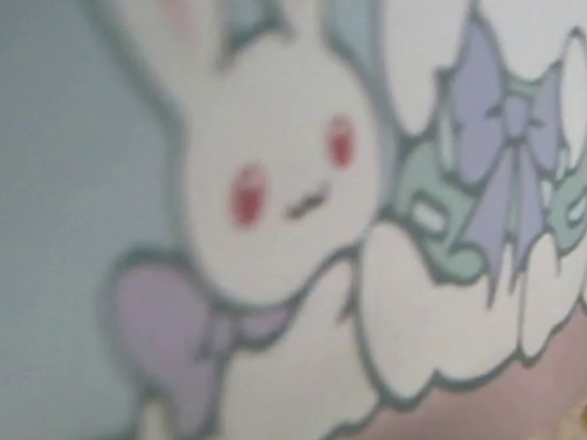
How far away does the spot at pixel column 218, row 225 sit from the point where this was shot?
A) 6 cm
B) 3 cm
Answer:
A)
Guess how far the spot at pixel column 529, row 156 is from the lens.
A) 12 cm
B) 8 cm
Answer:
B)
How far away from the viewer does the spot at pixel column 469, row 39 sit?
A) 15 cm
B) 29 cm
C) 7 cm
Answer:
C)
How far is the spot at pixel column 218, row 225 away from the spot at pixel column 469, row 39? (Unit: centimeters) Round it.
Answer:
3 cm.
